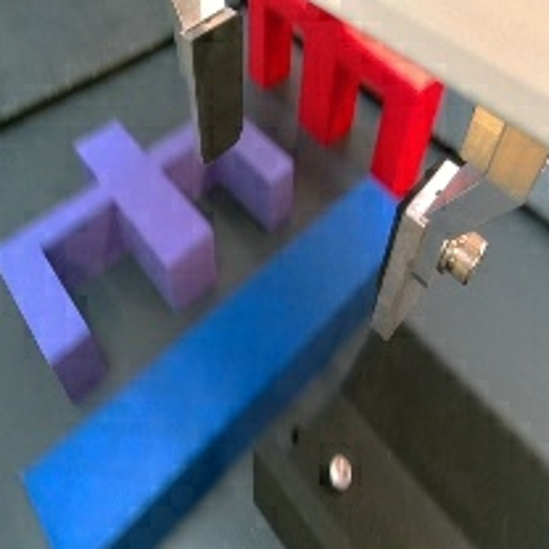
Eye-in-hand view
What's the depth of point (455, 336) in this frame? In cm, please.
Approx. 23.1cm.
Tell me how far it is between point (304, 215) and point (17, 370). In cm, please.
Approx. 17.9cm.
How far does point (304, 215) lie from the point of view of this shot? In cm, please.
Approx. 27.5cm.
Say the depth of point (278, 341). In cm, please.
Approx. 18.1cm.
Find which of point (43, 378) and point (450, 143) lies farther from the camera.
Point (450, 143).
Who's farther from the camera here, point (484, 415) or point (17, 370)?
Point (17, 370).
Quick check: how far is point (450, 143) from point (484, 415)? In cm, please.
Approx. 18.4cm.
